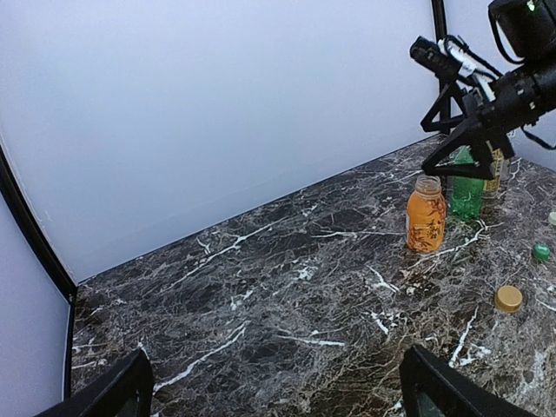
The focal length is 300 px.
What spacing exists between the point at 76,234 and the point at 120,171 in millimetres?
166

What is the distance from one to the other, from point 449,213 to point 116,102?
2.136 feet

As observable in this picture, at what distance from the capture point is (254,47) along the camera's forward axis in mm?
546

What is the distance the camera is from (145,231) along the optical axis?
588mm

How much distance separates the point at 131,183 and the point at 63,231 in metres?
0.18

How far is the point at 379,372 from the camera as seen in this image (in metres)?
0.28

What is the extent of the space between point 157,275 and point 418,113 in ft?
2.77

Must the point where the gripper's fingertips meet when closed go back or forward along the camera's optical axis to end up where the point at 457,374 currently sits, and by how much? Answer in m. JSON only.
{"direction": "back", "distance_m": 0.028}

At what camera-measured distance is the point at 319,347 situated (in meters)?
0.33

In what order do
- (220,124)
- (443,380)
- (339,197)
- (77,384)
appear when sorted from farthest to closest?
(339,197) → (220,124) → (77,384) → (443,380)

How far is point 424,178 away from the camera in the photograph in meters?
0.40

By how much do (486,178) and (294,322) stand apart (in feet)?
0.94

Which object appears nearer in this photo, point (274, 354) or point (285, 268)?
point (274, 354)

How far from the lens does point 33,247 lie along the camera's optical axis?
1.504ft

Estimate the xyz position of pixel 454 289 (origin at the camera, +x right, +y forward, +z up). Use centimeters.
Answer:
(25.2, 34.6, -11.0)

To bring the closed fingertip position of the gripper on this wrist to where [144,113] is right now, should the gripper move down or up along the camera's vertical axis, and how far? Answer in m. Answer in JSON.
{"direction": "up", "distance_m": 0.233}

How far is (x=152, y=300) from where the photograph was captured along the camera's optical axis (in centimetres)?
44.9

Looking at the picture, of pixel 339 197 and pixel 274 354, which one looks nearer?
pixel 274 354

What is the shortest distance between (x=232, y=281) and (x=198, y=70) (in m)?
0.39

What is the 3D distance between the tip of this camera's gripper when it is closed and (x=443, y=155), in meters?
0.26

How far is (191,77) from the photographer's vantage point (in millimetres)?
518

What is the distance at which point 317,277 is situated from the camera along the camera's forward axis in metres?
0.43

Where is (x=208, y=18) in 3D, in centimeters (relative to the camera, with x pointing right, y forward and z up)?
(-12.1, 48.4, 36.6)

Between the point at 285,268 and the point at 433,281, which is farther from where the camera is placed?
the point at 285,268

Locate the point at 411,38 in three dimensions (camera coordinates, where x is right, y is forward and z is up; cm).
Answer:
(41.1, 70.7, 49.9)

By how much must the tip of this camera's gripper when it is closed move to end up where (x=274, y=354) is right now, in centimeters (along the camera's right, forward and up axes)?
(0.2, 23.8, -12.0)

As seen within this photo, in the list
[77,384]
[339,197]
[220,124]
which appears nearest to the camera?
[77,384]
